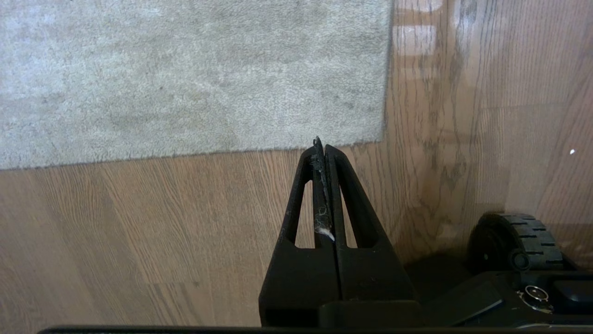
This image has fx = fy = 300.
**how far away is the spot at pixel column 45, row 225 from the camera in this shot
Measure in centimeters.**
Its depth is about 57.8 cm.

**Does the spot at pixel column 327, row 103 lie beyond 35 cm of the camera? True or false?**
true

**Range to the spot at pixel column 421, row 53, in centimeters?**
The camera is 43.6 cm from the spot at pixel column 421, row 53.

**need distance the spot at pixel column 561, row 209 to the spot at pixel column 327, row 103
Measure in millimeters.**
468 mm or so.

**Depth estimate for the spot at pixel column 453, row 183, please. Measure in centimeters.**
Roughly 51.8 cm.

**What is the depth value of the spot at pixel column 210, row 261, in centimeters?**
About 60.0 cm.

